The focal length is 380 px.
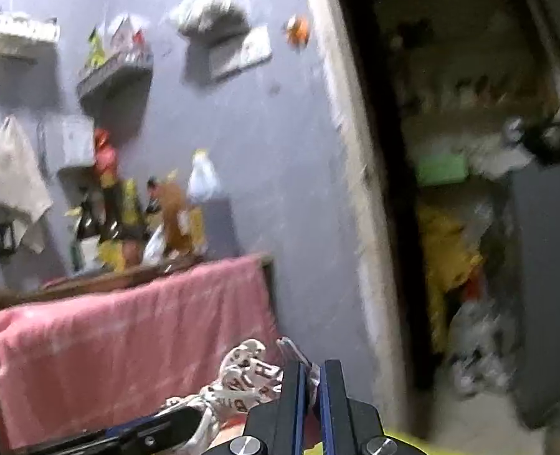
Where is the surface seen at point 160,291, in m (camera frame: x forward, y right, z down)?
(0.567, -0.186, 0.095)

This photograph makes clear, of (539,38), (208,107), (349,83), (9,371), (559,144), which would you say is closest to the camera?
(9,371)

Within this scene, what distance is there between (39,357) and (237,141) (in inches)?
26.31

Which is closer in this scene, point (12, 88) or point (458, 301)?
point (12, 88)

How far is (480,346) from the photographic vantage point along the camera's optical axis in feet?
4.663

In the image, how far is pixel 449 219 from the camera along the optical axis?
1.619 m

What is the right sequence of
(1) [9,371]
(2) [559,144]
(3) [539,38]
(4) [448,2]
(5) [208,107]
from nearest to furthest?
(1) [9,371]
(5) [208,107]
(2) [559,144]
(3) [539,38]
(4) [448,2]

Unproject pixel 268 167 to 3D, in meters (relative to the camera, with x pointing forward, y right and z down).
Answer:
(0.877, -0.026, -0.139)

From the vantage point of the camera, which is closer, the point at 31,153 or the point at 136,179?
the point at 31,153

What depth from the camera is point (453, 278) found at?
5.117ft

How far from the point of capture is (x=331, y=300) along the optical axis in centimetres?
83.3

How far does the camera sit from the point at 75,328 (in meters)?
0.424

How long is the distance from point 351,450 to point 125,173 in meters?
1.154

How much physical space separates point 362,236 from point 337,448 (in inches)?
29.26

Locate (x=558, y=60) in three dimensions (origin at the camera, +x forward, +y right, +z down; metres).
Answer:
(1.383, 1.329, -0.874)

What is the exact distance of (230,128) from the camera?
91.6 cm

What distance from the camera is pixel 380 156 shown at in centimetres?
89.6

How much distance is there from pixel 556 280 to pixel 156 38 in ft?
4.501

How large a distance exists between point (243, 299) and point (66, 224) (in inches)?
23.59

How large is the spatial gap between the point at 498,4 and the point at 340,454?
2.322m

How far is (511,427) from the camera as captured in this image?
0.991 meters

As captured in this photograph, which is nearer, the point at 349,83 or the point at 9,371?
the point at 9,371

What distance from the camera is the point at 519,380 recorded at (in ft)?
3.302
